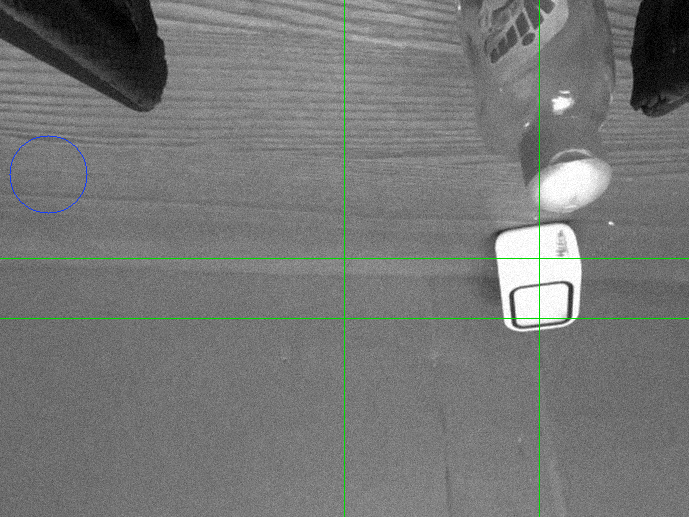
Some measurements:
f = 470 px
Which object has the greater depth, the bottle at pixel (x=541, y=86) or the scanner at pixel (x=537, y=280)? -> The scanner
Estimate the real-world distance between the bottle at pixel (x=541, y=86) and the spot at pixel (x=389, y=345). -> About 46.6 cm
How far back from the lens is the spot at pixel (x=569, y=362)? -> About 61.4 cm
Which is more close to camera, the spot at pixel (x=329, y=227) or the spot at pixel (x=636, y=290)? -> The spot at pixel (x=329, y=227)
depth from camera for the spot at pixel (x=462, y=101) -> About 34.7 cm
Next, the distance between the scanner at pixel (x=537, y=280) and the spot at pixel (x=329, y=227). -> About 23.9 cm
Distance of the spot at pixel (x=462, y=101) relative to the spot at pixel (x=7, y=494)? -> About 57.7 cm
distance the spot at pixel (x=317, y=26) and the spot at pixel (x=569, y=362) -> About 54.1 cm
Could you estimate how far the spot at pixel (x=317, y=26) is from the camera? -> About 29.2 cm
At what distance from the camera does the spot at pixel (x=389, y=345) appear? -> About 60.3 cm
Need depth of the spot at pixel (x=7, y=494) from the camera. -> About 49.8 cm
